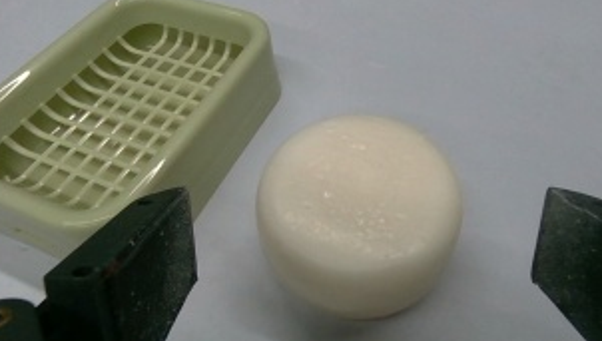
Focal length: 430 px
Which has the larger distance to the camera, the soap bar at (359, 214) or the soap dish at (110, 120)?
The soap dish.
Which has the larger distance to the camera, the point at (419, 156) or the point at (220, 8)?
The point at (220, 8).
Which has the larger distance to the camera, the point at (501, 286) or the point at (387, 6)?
The point at (387, 6).
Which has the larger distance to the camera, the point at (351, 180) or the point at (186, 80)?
The point at (186, 80).
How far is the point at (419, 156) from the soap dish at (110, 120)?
5.0 inches.
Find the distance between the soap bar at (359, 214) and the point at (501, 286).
2.5 inches.
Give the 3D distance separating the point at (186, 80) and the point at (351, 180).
4.0 inches.
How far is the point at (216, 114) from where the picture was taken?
6.5 inches.
